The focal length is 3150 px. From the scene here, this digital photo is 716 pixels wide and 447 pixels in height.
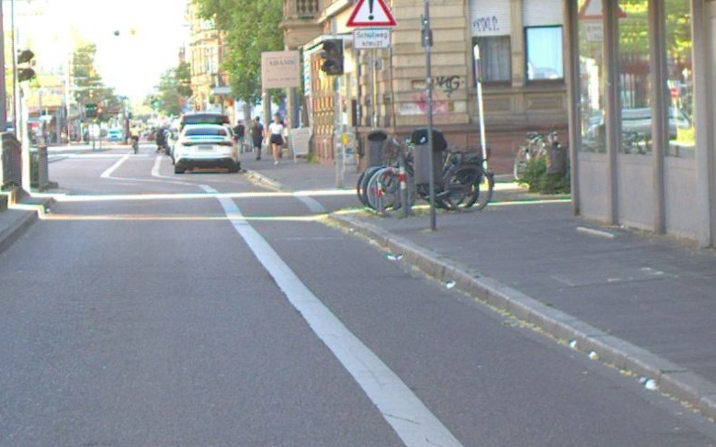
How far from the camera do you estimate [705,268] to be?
88.8ft

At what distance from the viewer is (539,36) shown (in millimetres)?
68299

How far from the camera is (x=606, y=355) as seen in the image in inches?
789

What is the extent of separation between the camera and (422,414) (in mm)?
16209

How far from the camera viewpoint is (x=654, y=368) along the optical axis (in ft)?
60.9

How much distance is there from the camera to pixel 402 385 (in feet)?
58.5

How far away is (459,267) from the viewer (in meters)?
31.6

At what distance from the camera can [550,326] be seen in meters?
23.3
